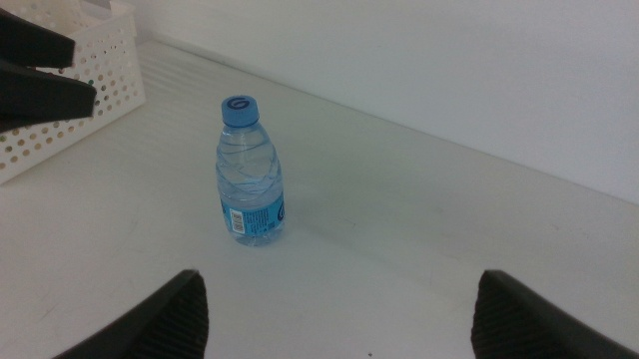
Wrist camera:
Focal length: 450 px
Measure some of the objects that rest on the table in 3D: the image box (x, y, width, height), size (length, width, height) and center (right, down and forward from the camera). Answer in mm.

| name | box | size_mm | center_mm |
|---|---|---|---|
| blue plastic water bottle | [217, 96, 68, 150] | [51, 48, 164] | [-67, 5, 441] |

